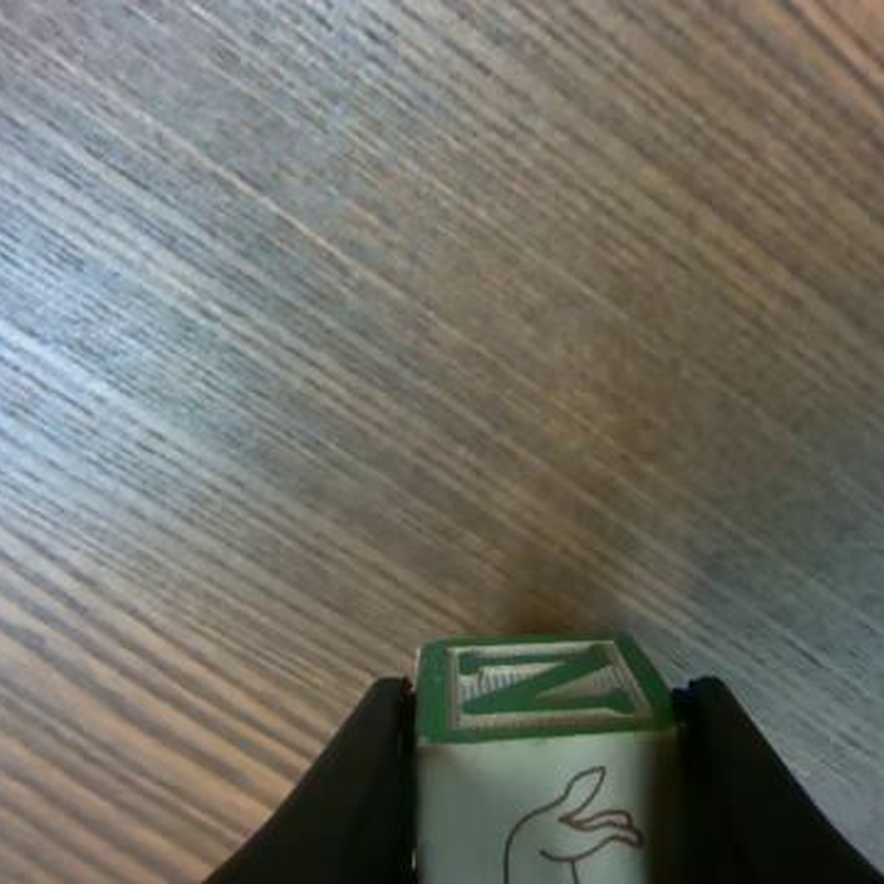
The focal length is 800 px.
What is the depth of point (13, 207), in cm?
10.3
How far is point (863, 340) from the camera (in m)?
0.104
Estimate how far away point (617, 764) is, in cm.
8.1
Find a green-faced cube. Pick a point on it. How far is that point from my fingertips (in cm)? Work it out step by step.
Where the fingertips would meet: pixel (548, 726), depth ≈ 9.5 cm
Green-faced cube: pixel (546, 720), depth ≈ 8.4 cm
Ahead = object depth - fingertip depth = 8.4 - 9.5 = -1.1 cm
Right of the fingertips ≈ 0.0 cm
Down from the fingertips ≈ -0.5 cm
Distance = sqrt(ahead^2 + right^2 + down^2) = sqrt((-1.1)^2 + 0.0^2 + (-0.5)^2) = 1.2 cm
